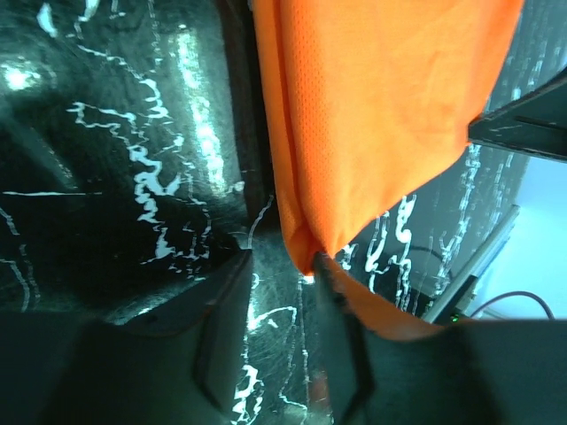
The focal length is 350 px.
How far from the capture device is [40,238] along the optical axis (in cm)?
9.2

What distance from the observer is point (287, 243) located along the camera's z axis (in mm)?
152

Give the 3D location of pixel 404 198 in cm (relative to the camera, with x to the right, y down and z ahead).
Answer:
(8.7, -1.2, 25.2)

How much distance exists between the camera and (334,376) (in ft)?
0.324

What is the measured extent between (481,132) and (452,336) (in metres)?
0.286

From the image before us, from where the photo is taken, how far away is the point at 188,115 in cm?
10.9

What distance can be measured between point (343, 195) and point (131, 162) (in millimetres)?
88

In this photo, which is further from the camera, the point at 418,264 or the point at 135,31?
the point at 418,264

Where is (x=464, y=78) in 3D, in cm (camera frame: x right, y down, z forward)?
(11.3, -8.7, 21.5)

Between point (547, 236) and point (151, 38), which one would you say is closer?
point (151, 38)

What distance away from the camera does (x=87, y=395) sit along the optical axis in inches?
1.51

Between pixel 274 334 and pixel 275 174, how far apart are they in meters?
0.099

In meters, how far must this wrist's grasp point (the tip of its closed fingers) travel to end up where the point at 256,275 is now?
0.020

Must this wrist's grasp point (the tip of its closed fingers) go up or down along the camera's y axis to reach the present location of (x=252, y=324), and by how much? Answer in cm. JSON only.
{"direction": "down", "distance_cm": 3.6}

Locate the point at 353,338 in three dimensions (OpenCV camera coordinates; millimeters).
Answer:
(14, 25, 71)

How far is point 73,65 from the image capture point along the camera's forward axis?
3.28 inches

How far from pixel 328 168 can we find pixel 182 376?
9.7 centimetres

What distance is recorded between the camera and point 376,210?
0.189 metres

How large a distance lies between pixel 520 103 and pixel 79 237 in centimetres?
30.5

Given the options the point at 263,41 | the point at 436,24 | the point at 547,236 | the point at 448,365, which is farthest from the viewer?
the point at 547,236

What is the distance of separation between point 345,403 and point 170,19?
0.110 m

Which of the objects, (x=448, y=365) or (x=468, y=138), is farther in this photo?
(x=468, y=138)

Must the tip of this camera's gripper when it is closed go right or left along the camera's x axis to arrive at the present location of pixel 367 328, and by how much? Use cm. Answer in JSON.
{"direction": "right", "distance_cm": 1.8}

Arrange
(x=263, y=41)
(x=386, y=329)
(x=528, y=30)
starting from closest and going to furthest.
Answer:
(x=386, y=329) → (x=263, y=41) → (x=528, y=30)

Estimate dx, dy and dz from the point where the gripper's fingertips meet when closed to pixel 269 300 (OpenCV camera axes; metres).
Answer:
(-0.006, 0.024, 0.029)

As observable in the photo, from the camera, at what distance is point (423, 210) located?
0.948ft

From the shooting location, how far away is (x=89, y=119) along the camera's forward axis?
0.295ft
